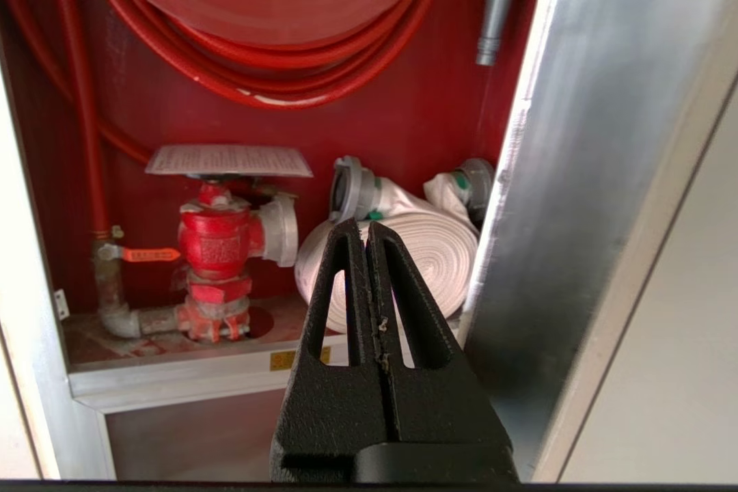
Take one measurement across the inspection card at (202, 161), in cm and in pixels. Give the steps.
Real span ≈ 20.4 cm
Edge pixels: (148, 161), (305, 161)
Apparent span = 305 - 148 = 157 px
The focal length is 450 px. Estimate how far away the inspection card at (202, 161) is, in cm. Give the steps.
Depth = focal length * real span / apparent span = 450 * 20.4 / 157 = 58.5 cm
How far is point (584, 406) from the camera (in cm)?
64.8
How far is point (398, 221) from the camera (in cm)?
67.0
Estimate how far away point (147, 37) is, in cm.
52.5
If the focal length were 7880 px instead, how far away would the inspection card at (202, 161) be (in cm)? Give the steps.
Depth = focal length * real span / apparent span = 7880 * 20.4 / 157 = 1023.9 cm
